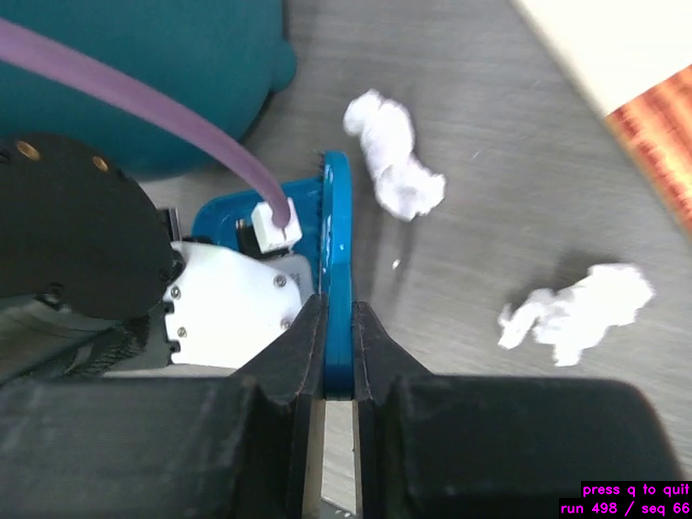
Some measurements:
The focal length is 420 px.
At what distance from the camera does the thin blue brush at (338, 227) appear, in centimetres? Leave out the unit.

15.2

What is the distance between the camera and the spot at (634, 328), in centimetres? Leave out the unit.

23.2

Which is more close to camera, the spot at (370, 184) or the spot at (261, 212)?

spot at (261, 212)

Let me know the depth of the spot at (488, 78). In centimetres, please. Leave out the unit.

24.5

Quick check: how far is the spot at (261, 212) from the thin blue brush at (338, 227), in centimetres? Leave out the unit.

4.5

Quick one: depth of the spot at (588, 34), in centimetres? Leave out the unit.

22.1

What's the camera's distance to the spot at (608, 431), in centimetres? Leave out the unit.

3.2

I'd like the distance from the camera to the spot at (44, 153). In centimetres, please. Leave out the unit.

10.5

